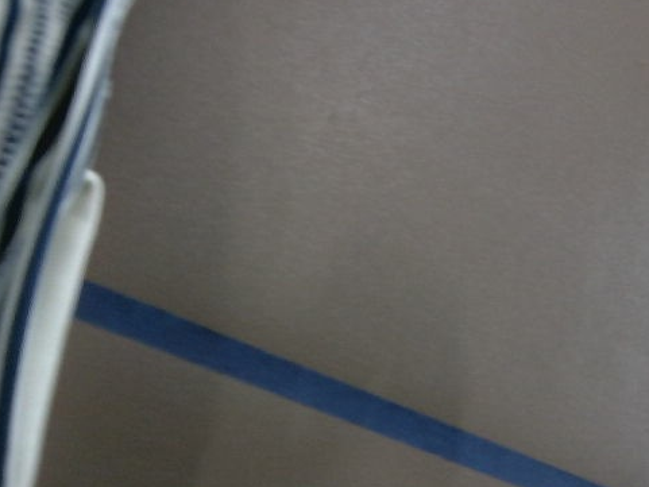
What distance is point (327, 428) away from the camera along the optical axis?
0.602 ft

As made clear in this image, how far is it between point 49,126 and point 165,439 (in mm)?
88

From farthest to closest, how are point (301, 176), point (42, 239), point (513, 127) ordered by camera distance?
point (513, 127) → point (301, 176) → point (42, 239)

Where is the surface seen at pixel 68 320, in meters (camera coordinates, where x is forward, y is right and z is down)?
(0.162, -0.066, 0.020)

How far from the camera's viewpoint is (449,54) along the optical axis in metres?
0.218

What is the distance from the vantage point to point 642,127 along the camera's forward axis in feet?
0.820

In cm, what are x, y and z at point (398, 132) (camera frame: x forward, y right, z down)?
(20.6, 2.5, -3.7)

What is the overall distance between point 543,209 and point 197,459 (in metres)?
0.145

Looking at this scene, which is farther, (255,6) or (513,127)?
(513,127)

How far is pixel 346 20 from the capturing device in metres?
0.204

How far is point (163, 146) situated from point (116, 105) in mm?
16

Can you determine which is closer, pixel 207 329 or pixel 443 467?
pixel 207 329

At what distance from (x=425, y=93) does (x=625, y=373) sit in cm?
12.7

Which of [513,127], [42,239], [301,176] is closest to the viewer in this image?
[42,239]

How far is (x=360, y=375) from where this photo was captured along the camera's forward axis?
190 mm

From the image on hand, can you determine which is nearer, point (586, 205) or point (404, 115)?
point (404, 115)

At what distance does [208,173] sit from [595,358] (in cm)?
15.2

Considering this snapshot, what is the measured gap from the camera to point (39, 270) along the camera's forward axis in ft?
0.521

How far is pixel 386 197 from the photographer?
0.660ft

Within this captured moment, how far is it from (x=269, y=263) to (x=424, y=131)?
72 mm

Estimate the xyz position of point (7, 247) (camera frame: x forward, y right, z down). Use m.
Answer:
(0.156, -0.078, 0.001)

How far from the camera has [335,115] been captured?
19.8 centimetres

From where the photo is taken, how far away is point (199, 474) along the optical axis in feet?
0.555
